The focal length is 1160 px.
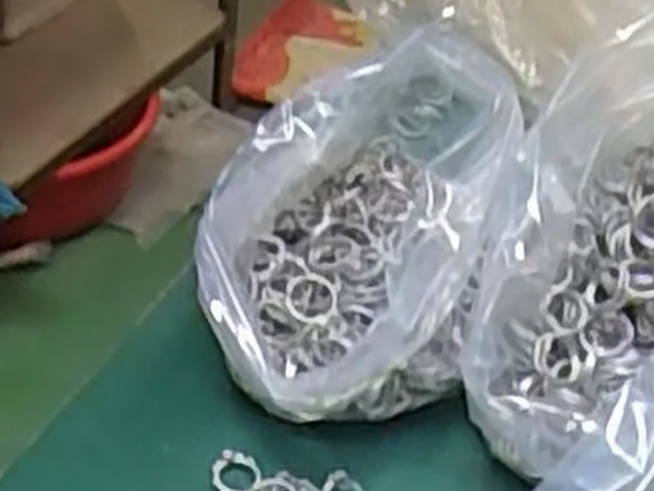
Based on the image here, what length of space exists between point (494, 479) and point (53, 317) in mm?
1040

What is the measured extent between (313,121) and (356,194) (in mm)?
49

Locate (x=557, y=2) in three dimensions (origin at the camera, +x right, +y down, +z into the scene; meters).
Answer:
(0.146, -0.154, 0.756)

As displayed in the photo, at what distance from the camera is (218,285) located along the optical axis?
46.1cm

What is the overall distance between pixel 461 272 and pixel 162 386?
13.7cm

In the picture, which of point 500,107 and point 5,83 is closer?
point 500,107

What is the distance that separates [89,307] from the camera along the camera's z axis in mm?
1440

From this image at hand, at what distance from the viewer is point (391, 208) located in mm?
520

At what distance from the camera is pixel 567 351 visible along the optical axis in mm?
474

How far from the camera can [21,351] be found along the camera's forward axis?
4.813 feet

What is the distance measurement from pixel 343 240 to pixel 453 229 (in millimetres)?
63

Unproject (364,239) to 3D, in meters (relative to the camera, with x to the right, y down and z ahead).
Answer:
(0.016, -0.003, 0.511)

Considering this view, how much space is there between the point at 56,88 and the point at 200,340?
1.153m

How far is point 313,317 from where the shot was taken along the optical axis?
491mm

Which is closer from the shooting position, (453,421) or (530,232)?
(530,232)

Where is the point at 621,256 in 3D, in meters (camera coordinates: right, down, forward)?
(0.125, 0.005, 0.498)

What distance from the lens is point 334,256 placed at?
1.647ft

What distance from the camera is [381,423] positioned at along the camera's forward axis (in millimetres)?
500

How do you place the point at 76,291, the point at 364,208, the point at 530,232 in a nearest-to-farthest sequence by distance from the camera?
the point at 530,232 → the point at 364,208 → the point at 76,291

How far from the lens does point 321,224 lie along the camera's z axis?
0.514m

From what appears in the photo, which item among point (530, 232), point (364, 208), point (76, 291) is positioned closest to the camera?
point (530, 232)

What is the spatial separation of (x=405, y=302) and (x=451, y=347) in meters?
0.053

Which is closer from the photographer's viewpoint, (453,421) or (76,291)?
(453,421)
